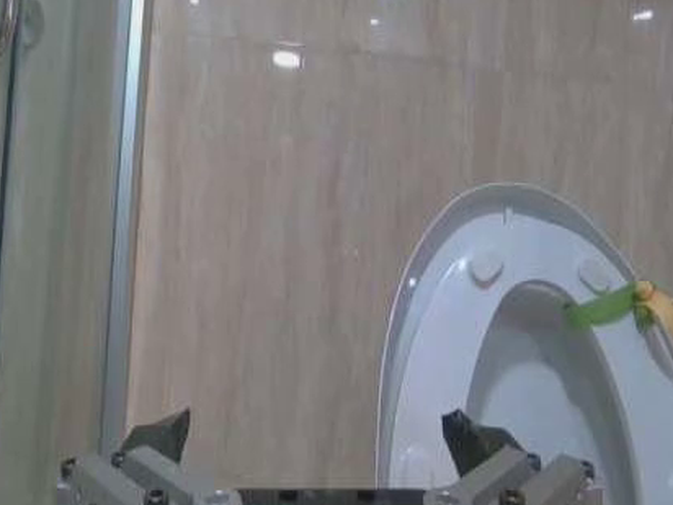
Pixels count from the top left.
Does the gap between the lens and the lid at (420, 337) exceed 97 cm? no
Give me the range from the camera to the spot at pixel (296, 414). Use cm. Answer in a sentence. The camera sees the spot at pixel (296, 414) at a depth of 93.6 cm.
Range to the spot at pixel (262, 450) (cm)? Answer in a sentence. In camera coordinates, the spot at pixel (262, 450) has a depth of 92.6 cm.
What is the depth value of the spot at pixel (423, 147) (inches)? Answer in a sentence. Along the camera's viewing axis, the spot at pixel (423, 147) is 38.6 in out.
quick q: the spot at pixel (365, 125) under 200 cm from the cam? yes
